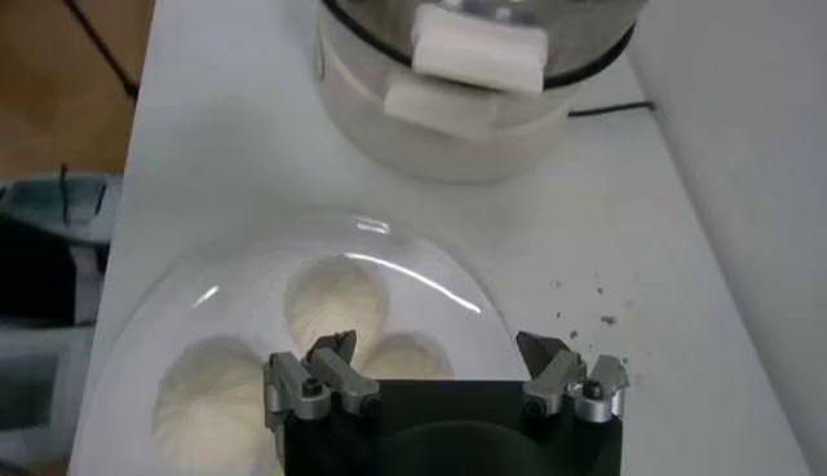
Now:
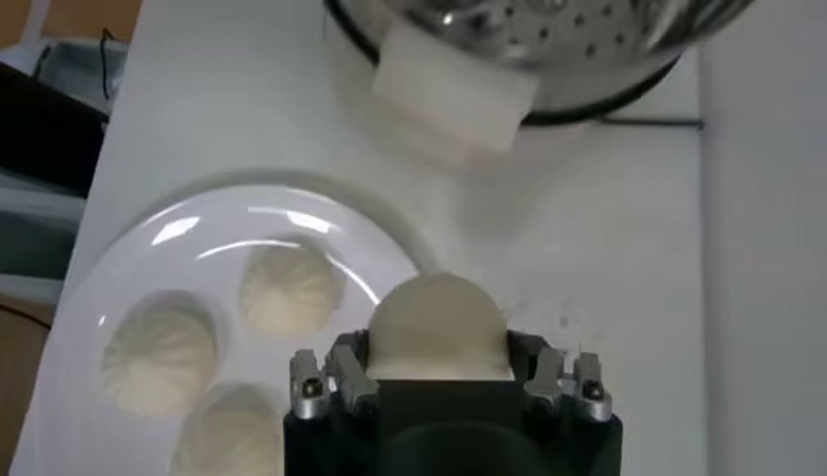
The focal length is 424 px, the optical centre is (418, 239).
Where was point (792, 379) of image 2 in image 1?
out of view
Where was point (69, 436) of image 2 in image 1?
out of view
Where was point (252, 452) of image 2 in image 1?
out of view
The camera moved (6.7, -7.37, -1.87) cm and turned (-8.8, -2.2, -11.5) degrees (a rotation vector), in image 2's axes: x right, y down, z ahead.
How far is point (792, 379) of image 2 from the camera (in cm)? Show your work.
Match in image 1: out of view, so can't triangulate
Depth ≈ 34.2 cm
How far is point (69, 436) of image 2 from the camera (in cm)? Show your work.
Match in image 1: out of view, so can't triangulate
Depth ≈ 33.0 cm
